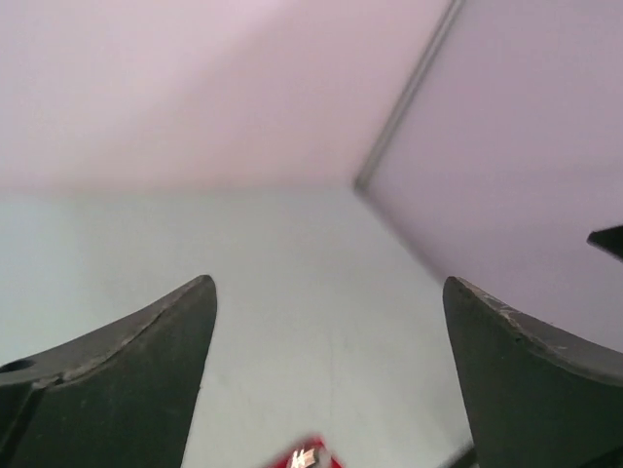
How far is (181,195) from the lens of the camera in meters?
0.895

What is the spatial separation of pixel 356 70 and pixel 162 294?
0.625 metres

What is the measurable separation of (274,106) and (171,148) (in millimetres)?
224

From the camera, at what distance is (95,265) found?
2.252ft

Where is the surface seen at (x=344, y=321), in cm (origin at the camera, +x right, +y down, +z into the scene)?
(6.3, 16.6, 79.3)

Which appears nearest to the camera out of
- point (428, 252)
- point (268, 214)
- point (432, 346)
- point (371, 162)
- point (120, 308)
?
point (120, 308)

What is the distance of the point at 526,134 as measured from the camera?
0.853 metres

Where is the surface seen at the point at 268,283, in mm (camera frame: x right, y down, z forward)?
(-81, 93, 797)

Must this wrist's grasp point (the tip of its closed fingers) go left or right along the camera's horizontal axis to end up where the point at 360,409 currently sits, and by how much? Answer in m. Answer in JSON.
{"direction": "right", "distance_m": 0.072}

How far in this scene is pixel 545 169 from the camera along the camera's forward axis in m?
0.832

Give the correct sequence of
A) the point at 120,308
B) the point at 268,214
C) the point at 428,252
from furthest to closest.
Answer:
the point at 428,252 → the point at 268,214 → the point at 120,308

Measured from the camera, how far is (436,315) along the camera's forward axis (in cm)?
90.8

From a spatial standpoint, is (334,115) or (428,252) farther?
(428,252)

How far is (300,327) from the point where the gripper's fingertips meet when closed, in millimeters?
613

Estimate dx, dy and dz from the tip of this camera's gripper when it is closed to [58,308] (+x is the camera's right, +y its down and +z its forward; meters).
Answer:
(-0.364, 0.087, 0.459)

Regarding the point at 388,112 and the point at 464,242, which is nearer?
the point at 464,242

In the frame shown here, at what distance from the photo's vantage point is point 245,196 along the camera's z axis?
0.980m

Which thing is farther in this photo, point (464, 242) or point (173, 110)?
point (464, 242)

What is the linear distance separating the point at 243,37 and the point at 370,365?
0.620 metres

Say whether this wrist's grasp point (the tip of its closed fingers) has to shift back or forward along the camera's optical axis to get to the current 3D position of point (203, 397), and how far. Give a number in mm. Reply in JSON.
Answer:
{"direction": "forward", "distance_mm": 437}

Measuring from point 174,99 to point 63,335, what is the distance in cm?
42.6

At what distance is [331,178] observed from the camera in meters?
1.159

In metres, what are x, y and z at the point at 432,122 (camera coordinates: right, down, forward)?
(0.302, -0.276, 1.022)

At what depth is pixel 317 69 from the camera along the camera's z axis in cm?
87.4

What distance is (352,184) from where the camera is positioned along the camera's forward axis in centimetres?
121.8

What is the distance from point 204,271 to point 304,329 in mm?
205

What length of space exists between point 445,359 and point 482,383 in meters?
0.769
